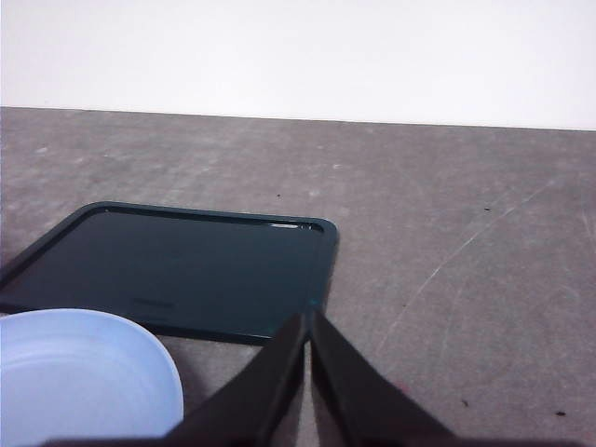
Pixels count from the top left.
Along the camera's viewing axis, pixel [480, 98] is 67.6 centimeters out.
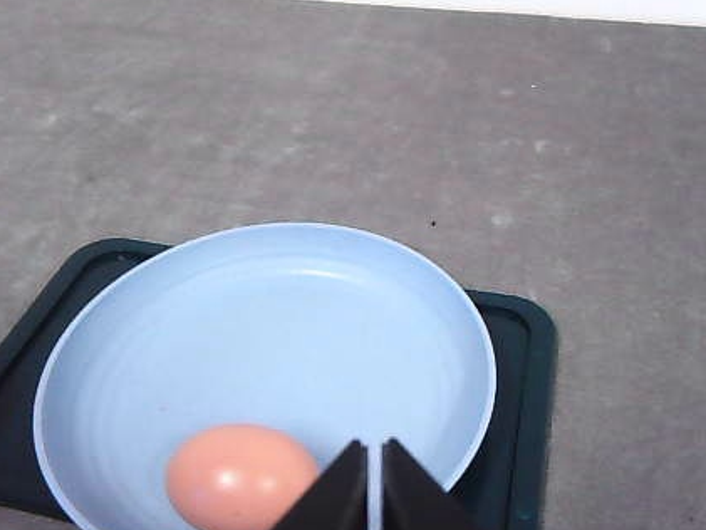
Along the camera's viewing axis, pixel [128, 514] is 30.4 centimeters out.
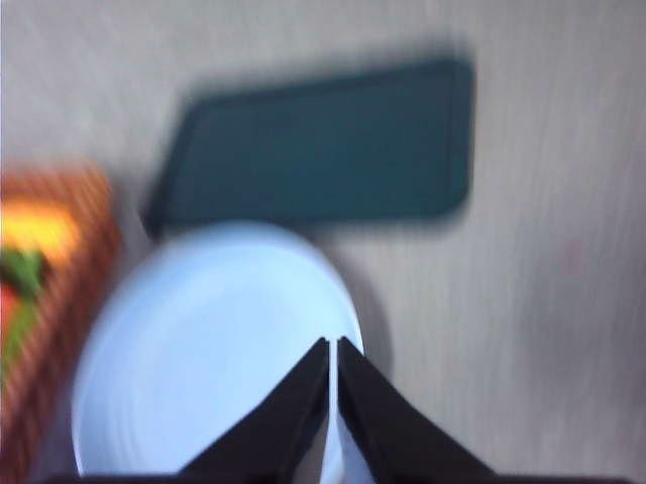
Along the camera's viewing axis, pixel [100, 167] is 44.9 centimeters out.
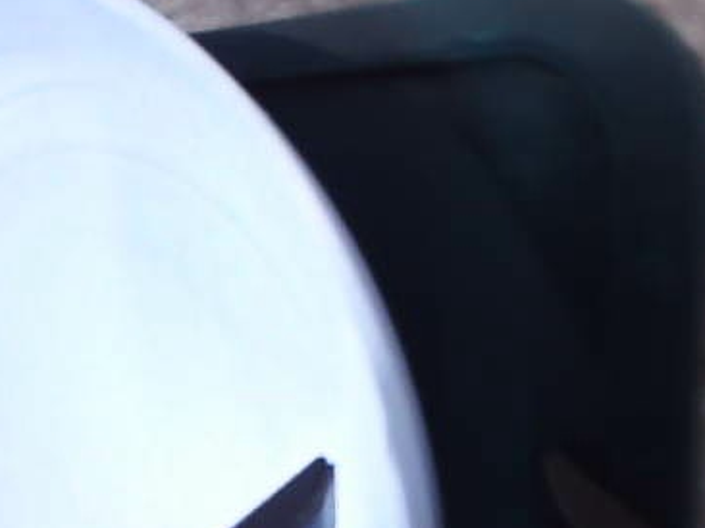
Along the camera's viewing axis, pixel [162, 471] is 16.4 centimeters out.
